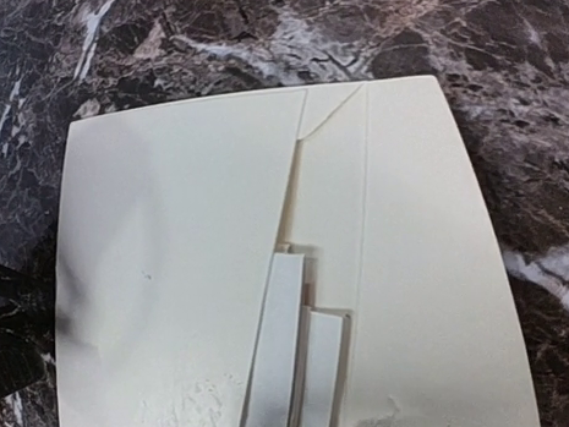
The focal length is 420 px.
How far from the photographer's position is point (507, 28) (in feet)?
0.281

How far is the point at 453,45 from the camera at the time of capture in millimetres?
91

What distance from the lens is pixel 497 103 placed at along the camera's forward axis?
3.39 inches

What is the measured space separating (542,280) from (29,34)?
0.749ft

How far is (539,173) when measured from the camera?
81 mm

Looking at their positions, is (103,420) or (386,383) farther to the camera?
(103,420)

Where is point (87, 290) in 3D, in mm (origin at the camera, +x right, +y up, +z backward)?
(-67, -26, -131)

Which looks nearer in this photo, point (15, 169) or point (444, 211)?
point (444, 211)

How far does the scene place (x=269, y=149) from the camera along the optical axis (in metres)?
0.107

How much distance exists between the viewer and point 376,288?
0.092 metres

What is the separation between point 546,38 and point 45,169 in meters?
0.173

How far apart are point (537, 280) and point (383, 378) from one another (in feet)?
0.135

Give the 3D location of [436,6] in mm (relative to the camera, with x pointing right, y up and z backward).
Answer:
(38, 53, -93)

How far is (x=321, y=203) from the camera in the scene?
0.326 ft

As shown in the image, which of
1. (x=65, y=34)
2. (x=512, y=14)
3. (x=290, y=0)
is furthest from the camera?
(x=65, y=34)

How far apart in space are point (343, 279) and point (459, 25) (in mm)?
69

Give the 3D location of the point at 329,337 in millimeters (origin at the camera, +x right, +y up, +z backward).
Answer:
(11, -28, -94)

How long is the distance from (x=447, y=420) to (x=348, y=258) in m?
0.044

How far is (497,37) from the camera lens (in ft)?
0.284

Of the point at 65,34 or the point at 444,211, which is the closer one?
the point at 444,211

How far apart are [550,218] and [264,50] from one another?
0.278 feet

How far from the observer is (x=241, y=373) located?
0.102m

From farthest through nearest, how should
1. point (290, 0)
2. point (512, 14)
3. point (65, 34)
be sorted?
point (65, 34) > point (290, 0) > point (512, 14)
